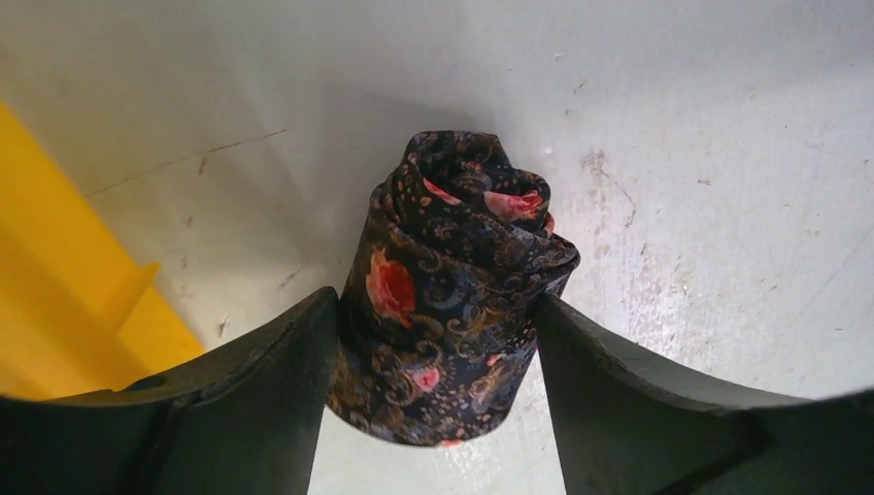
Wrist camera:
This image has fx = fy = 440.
The smooth yellow plastic bin at 95,334, the rose-printed roll at 463,255: which is nearer to the fingertips? the rose-printed roll
